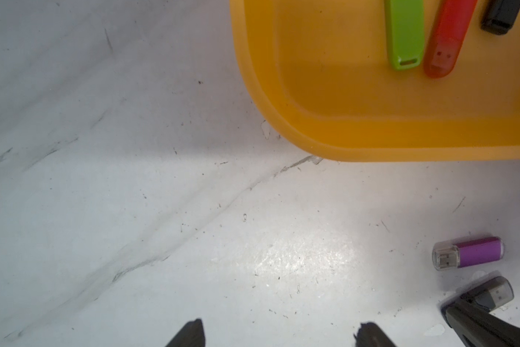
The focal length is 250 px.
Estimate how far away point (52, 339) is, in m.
0.206
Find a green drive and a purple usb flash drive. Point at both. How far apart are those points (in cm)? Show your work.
Green drive: at (404, 24), depth ≈ 14.4 cm
Purple usb flash drive: at (476, 252), depth ≈ 18.4 cm
Difference across the image ≈ 15.1 cm
Depth difference = 18.4 - 14.4 = 4.0 cm
Total distance = √(difference across the image² + depth difference²) = √(15.1² + 4.0²) = 15.6 cm
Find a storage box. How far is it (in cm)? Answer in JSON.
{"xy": [318, 92], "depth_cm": 16.0}
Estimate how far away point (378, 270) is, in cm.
19.5
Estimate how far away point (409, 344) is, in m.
0.211
